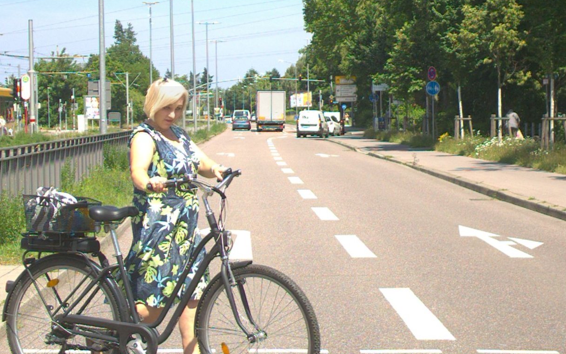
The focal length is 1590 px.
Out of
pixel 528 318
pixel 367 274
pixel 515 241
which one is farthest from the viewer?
pixel 515 241

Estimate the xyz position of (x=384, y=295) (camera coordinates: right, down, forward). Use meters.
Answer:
(0.84, 0.97, 13.21)

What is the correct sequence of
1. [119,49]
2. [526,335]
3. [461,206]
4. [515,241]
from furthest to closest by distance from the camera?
[119,49], [461,206], [515,241], [526,335]

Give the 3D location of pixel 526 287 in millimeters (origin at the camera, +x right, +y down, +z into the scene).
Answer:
(2118, 957, 13947)

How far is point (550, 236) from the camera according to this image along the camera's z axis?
1966cm

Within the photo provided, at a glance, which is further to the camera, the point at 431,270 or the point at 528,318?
the point at 431,270

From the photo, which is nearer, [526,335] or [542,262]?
[526,335]

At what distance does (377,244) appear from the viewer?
722 inches

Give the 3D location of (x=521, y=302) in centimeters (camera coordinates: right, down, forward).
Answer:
(189, 99, 1271)

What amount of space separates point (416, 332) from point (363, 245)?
23.8 feet

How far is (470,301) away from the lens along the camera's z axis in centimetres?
1278

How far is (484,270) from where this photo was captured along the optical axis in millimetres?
15311

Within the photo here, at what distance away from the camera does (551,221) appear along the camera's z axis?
2235 cm

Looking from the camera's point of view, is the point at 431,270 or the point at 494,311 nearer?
the point at 494,311

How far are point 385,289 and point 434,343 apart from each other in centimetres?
306

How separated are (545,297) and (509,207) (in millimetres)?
13054

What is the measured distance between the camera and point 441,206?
26.2m

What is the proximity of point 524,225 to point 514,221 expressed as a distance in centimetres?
91

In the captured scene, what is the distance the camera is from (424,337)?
1079 centimetres

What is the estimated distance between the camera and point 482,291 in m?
13.5

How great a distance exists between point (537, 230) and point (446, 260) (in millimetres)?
4348

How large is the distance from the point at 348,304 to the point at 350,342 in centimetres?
208

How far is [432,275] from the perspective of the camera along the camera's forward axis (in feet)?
48.8
